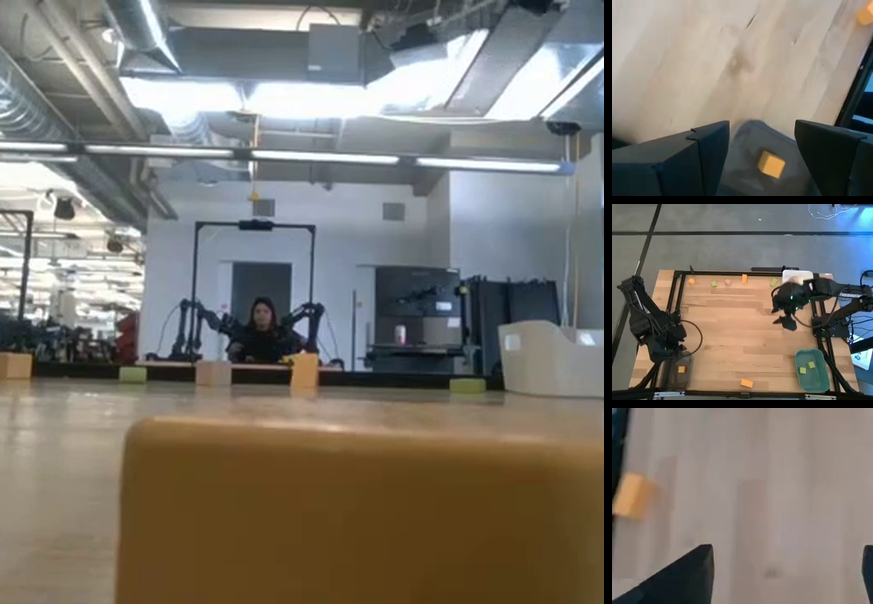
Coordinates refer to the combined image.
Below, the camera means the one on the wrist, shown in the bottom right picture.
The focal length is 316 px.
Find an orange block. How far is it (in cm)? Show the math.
Pixel: (629, 494)
Endpoints: (626, 517), (642, 475)
Size in pixels = √((642 − 626)² + (517 − 475)²) = 45 px
Physical size ≈ 6.4 cm
Distance = focal length × physical size ÷ size in pixels = 316 × 6.4 ÷ 45 = 44.9 cm
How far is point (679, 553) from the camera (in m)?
0.43
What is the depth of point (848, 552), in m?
0.38
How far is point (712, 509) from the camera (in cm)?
43.8
